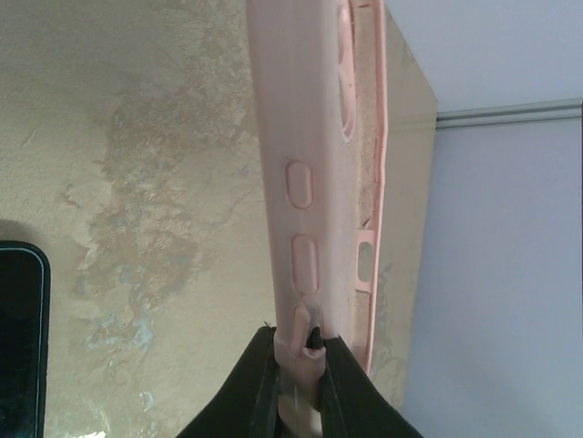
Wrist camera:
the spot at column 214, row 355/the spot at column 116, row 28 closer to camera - The spot at column 116, row 28
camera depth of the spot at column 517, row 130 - 69.7 centimetres
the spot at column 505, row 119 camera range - 70.4 centimetres
